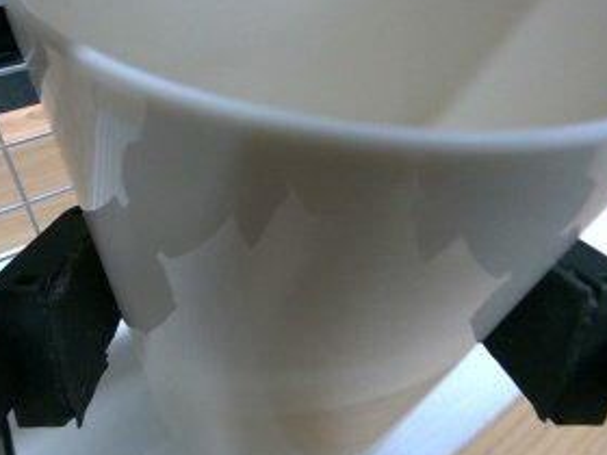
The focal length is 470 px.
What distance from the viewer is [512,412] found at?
0.549 feet

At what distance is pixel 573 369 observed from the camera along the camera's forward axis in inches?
2.99

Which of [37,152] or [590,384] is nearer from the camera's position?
[590,384]

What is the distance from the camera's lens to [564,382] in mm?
77

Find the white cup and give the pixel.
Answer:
[343, 228]

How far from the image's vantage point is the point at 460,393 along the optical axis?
6.02 inches

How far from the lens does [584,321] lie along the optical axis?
2.90 inches

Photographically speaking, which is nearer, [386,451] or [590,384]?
[590,384]

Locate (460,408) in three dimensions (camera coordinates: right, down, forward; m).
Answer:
(0.048, 0.056, 0.149)

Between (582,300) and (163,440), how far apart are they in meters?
0.11

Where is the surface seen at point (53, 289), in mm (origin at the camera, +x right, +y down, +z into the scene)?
(-38, 9, 67)

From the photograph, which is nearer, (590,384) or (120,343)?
(590,384)

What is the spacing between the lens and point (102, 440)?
130 millimetres

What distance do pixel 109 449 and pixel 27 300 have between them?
0.09 metres

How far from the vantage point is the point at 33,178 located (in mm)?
240

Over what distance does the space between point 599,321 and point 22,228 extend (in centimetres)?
22.4

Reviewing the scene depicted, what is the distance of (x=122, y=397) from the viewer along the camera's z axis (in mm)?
140
